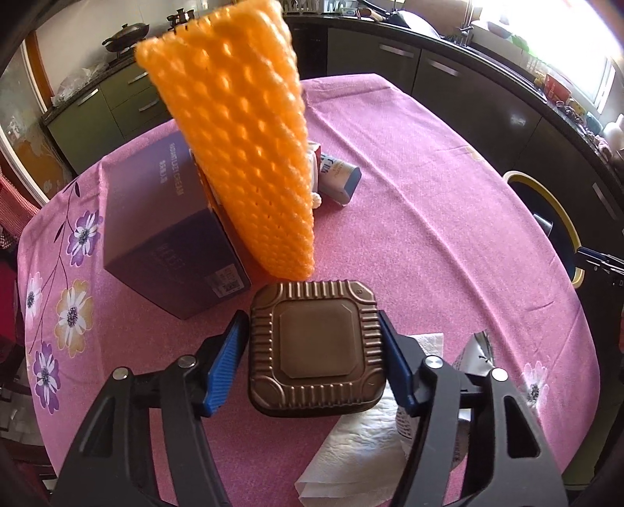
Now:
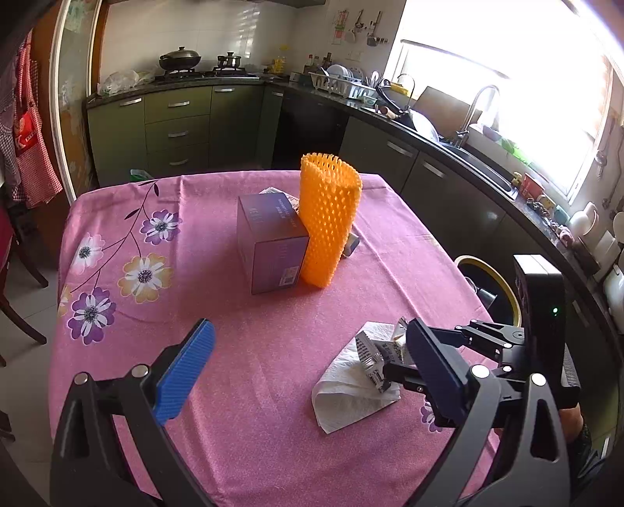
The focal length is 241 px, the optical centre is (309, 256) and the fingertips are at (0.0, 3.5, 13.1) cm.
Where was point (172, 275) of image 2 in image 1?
[93, 308]
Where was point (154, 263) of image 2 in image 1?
[78, 294]
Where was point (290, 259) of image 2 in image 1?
[198, 263]
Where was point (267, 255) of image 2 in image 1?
[143, 273]
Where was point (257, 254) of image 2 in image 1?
[122, 277]
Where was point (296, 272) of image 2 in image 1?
[234, 272]
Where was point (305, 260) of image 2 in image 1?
[243, 244]
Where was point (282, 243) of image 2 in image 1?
[158, 245]
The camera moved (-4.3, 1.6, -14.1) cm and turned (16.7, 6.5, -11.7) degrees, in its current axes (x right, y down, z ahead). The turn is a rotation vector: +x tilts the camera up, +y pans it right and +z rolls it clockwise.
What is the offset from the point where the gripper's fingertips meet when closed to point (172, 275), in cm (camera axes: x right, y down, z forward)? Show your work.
Match in image 1: (93, 308)
Lens distortion: too large to triangulate
Depth ≈ 24.1 cm
Right of the camera ≈ -15.5 cm
Down from the camera ≈ 2.2 cm
From the fingertips = (right, down, depth) − fingertips = (-15.5, 2.2, 24.1) − (0.0, 3.5, 13.1) = (-15.5, -1.3, 11.0) cm
Is that point where the fingertips would close? no
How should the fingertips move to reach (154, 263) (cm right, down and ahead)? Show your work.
Match in image 1: (78, 294)
Lens distortion: too large to triangulate
Depth ≈ 24.5 cm
Right of the camera ≈ -18.5 cm
Down from the camera ≈ 0.9 cm
From the fingertips = (right, down, depth) − fingertips = (-18.5, 0.9, 24.5) − (0.0, 3.5, 13.1) = (-18.5, -2.6, 11.4) cm
Is that point where the fingertips would close? no
